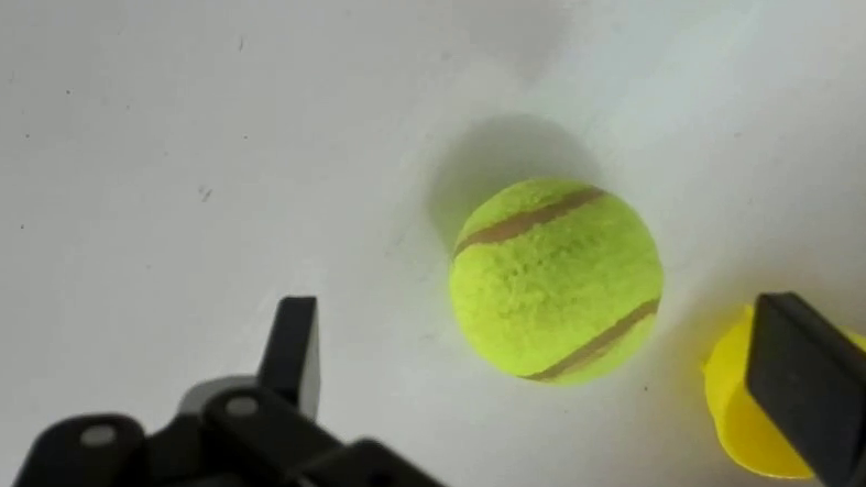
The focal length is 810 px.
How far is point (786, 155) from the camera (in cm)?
27.0
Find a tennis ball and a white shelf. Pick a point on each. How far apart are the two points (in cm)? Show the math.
Tennis ball: pixel (557, 283), depth ~ 22.8 cm
White shelf: pixel (63, 91), depth ~ 25.0 cm
Gap in the image plane ~ 15.9 cm
Depth gap = 25.0 - 22.8 = 2.2 cm
Straight-line distance = sqrt(gap in the image plane**2 + depth gap**2) = sqrt(15.9**2 + 2.2**2) = 16.1 cm
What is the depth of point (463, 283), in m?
0.244
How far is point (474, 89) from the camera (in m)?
0.256
